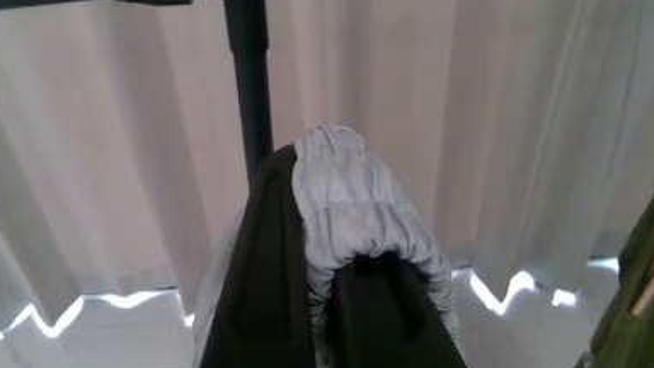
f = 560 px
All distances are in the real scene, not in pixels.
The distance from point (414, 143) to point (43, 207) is 0.9 m.
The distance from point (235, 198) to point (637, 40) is 0.9 m.
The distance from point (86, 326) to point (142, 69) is 0.7 m.
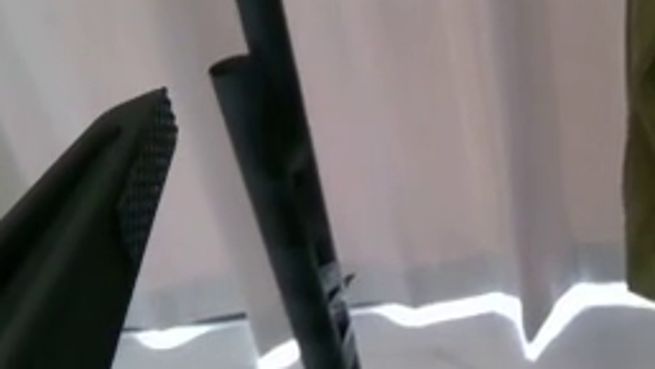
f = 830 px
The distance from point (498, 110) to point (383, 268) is 0.3 m.
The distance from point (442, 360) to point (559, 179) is 0.3 m.
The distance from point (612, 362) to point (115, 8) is 0.8 m.
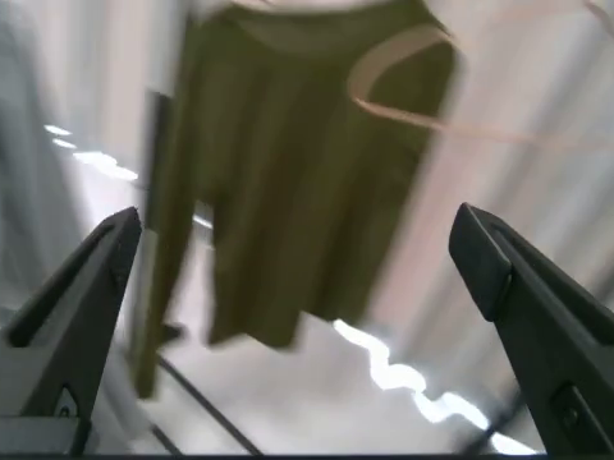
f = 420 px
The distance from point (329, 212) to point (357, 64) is 0.2 m.
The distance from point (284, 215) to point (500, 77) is 0.7 m.
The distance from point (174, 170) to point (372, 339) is 1.1 m.
